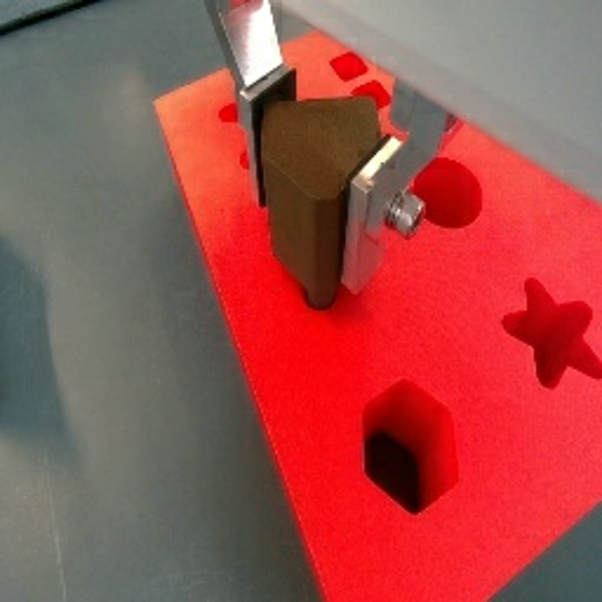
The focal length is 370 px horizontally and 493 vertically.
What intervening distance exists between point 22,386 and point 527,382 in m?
0.244

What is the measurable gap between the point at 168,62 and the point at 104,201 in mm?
119

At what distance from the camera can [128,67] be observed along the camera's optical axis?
308mm

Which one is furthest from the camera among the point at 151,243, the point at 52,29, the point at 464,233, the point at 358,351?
the point at 52,29

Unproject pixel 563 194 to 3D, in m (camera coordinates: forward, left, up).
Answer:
(0.173, -0.128, 0.038)

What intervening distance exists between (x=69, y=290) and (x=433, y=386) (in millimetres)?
209

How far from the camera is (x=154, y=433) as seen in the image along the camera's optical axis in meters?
0.185

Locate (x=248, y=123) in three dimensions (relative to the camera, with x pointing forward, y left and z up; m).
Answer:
(0.132, 0.017, 0.048)

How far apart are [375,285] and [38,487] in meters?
0.176

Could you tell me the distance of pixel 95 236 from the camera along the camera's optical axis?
0.238m

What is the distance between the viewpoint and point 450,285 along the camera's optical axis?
6.09 inches

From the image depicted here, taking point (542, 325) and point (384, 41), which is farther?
point (542, 325)

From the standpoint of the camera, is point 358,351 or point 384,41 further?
point 358,351

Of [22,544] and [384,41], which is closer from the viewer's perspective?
[384,41]

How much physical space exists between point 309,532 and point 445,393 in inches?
2.45

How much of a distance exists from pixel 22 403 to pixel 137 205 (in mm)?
111

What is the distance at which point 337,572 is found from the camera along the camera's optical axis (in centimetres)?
11.5

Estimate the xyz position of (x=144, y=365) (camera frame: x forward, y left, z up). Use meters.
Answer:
(0.200, 0.082, -0.027)

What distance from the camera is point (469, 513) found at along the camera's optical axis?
12.0 centimetres

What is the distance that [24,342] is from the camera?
0.209 meters

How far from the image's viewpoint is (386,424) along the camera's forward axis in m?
0.171

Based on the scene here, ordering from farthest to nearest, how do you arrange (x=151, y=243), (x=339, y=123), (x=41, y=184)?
(x=41, y=184) > (x=151, y=243) > (x=339, y=123)

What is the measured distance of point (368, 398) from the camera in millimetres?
137
